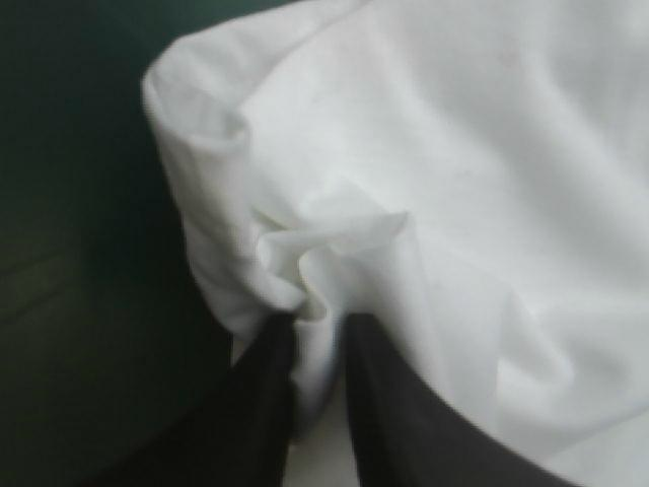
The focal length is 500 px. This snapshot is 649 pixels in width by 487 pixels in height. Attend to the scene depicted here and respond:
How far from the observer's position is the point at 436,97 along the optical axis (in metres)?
0.129

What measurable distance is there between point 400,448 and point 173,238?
86mm

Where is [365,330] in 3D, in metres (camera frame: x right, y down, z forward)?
(0.009, 0.024, 0.105)

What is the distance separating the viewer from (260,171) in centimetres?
11.6

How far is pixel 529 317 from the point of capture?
0.140 meters

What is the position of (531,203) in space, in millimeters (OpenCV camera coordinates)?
(58, -4, 139)

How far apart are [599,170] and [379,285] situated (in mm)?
73

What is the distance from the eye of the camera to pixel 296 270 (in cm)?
11.5

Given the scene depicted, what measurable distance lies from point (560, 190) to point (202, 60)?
0.324ft

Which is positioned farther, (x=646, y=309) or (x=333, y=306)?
(x=646, y=309)

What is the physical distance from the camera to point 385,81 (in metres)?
0.126

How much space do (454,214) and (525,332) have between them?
38 mm

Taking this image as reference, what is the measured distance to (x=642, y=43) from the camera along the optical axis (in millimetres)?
128

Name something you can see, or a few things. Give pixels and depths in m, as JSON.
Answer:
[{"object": "T-shirt", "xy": [457, 203], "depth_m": 0.136}]

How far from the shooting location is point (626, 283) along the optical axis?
0.477 ft

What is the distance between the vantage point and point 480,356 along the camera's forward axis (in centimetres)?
12.7
